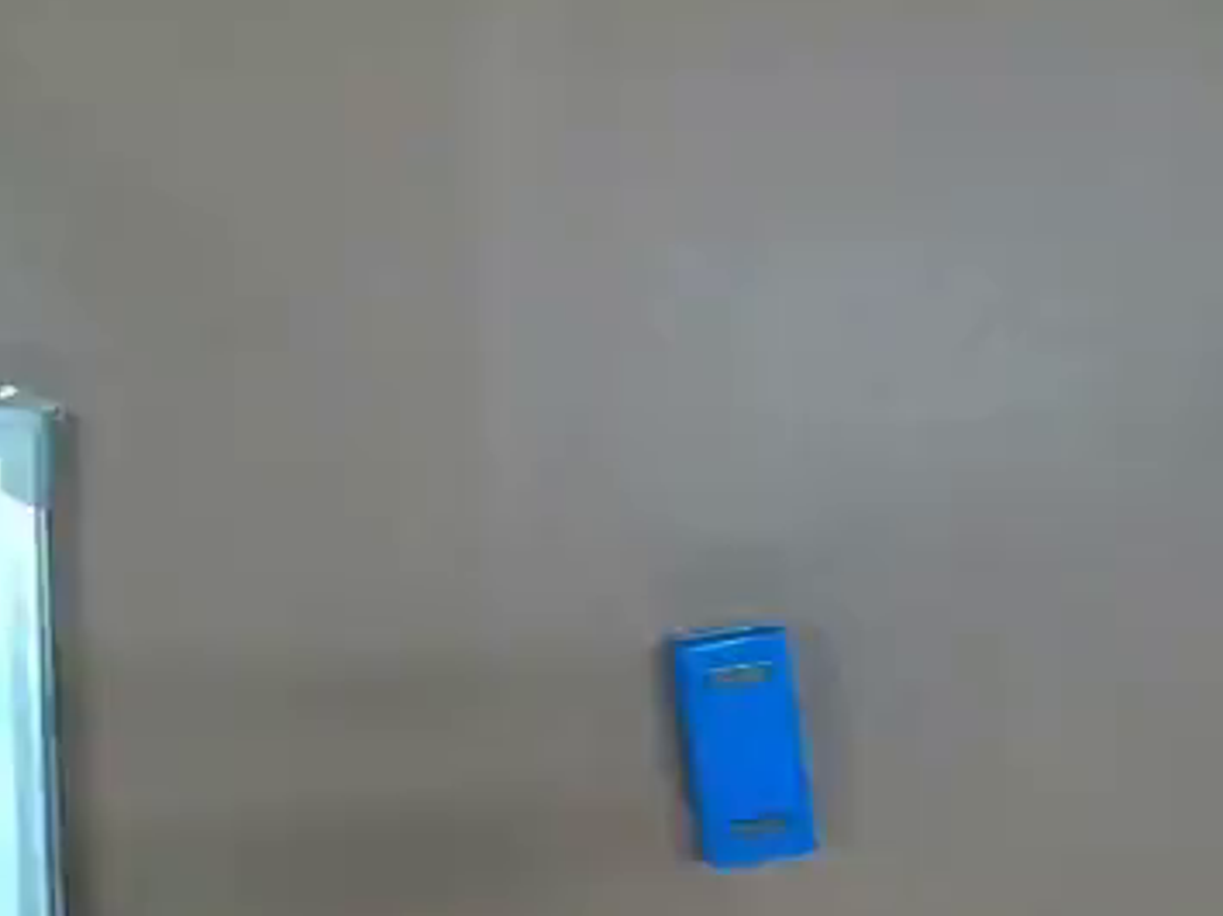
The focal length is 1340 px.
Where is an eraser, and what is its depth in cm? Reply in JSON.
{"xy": [745, 748], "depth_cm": 61.9}
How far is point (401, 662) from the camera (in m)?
0.642
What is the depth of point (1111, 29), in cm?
63.2
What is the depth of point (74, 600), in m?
0.633
